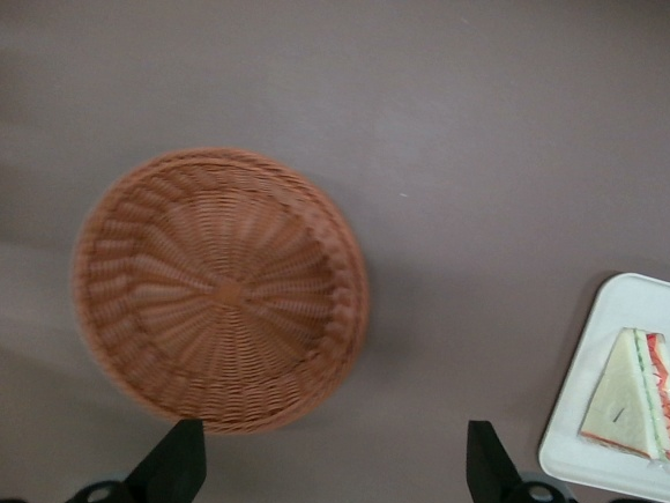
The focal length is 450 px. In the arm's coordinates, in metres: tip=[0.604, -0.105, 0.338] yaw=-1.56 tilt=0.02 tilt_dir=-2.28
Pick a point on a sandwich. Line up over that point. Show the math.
Sandwich: pixel (634, 396)
Where the gripper would land: (354, 285)
Gap right in the picture ≈ 0.296 m
Gap up in the picture ≈ -0.126 m
Picture right, in the arm's axes = (cos(yaw), sin(yaw)) = (cos(-1.56), sin(-1.56)) = (0.011, -1.000)
Picture up, in the arm's axes = (-sin(yaw), cos(yaw)) = (1.000, 0.011)
Move = gap right × picture right + gap up × picture up = 0.296 × (0.011, -1.000) + (-0.126) × (1.000, 0.011) = (-0.123, -0.297) m
Target = tip + move = (0.604, -0.105) + (-0.123, -0.297) = (0.481, -0.402) m
Distance to move = √((-0.123)² + (-0.297)²) = 0.321 m
Lined up already (within 0.02 m)? 0.321 ≥ 0.02, so no
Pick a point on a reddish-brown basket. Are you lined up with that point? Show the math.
Reddish-brown basket: pixel (218, 290)
Where the gripper would land: (354, 285)
Gap right in the picture ≈ -0.147 m
Gap up in the picture ≈ -0.011 m
Picture right, in the arm's axes = (cos(yaw), sin(yaw)) = (cos(-1.56), sin(-1.56)) = (0.011, -1.000)
Picture up, in the arm's axes = (-sin(yaw), cos(yaw)) = (1.000, 0.011)
Move = gap right × picture right + gap up × picture up = -0.147 × (0.011, -1.000) + (-0.011) × (1.000, 0.011) = (-0.013, 0.147) m
Target = tip + move = (0.604, -0.105) + (-0.013, 0.147) = (0.591, 0.042) m
Distance to move = √((-0.013)² + 0.147²) = 0.148 m
Lined up (within 0.02 m)? 0.148 ≥ 0.02, so no
